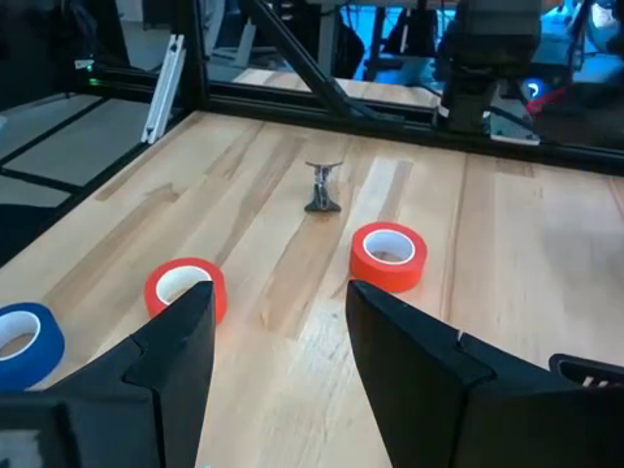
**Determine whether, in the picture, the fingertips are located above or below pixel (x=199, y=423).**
The fingertips appear above pixel (x=199, y=423) in the picture.

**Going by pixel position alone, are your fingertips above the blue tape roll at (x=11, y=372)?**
Yes.

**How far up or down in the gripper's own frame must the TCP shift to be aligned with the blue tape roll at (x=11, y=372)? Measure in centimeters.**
The up/down move of the end effector in its own frame that lines it up with the blue tape roll at (x=11, y=372) is 12.7 cm down.

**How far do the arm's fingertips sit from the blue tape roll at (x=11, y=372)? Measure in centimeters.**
About 24.7 cm from the blue tape roll at (x=11, y=372).

